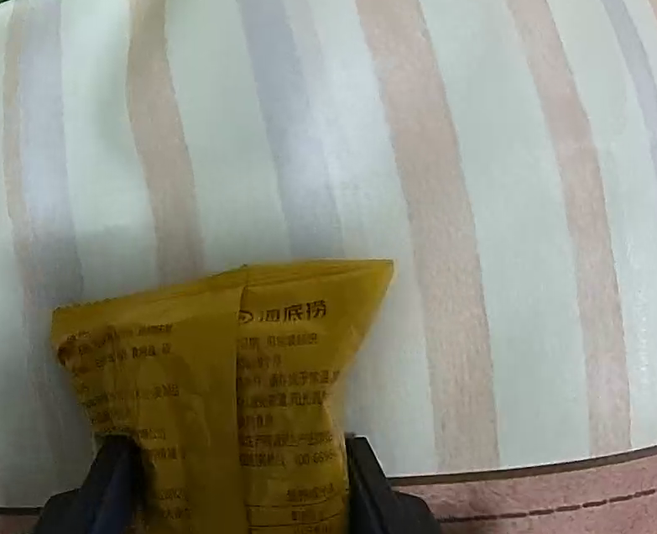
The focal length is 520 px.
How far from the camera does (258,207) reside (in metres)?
0.12

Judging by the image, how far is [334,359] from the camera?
9.5cm

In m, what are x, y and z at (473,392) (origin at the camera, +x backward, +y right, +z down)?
(-0.112, 0.034, 0.028)

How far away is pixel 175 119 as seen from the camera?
0.12 meters

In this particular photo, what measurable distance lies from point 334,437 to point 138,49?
10.2 centimetres

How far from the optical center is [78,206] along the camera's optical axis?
0.11 metres

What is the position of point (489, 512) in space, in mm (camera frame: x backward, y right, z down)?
(-109, 41, 56)

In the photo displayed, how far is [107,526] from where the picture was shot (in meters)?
0.08

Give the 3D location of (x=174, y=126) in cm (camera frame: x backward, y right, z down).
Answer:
(-11.6, -3.5, -3.4)

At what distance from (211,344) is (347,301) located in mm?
27

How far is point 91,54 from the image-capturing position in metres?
0.12

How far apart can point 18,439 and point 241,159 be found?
9.0cm

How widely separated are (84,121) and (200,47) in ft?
0.11

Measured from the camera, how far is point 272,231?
0.11 meters

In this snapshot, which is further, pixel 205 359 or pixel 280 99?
pixel 280 99

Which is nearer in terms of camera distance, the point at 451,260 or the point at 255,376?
the point at 255,376

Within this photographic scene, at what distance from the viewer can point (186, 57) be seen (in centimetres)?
11.7

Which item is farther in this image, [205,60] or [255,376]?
[205,60]

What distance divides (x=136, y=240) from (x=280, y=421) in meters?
0.05

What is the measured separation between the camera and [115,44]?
0.12 meters
